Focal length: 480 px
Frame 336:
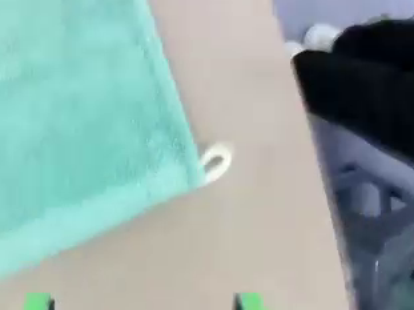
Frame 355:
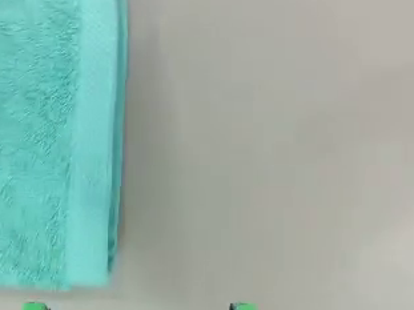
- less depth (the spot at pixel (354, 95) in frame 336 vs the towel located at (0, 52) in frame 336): towel located at (0, 52) in frame 336
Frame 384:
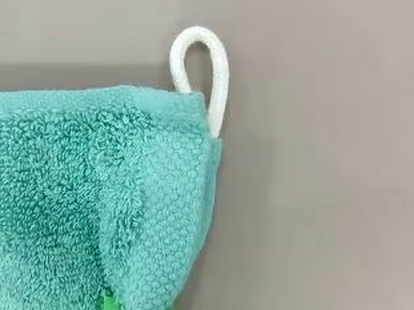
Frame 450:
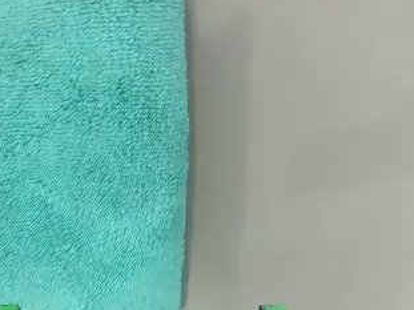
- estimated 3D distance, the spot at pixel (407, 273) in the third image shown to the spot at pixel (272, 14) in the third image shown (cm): 10.3
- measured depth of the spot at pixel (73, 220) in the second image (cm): 23.4
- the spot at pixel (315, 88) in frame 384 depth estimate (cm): 15.4
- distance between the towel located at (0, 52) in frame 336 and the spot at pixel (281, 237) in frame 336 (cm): 22.3
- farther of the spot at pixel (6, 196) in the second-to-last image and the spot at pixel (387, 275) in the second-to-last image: spot at pixel (387, 275) in the second-to-last image
